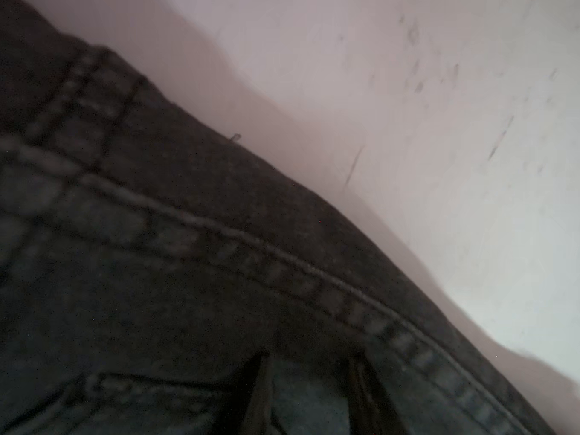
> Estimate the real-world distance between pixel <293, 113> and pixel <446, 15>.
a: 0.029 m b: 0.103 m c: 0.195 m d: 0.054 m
d
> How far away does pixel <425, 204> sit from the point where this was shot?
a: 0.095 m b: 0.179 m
a
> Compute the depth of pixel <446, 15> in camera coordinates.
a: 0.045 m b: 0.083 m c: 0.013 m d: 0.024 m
b
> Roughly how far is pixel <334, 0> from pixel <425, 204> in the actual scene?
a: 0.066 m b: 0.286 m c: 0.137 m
a
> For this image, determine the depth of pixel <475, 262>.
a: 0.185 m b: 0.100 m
b
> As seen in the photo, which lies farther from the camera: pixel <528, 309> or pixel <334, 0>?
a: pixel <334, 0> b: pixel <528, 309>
b
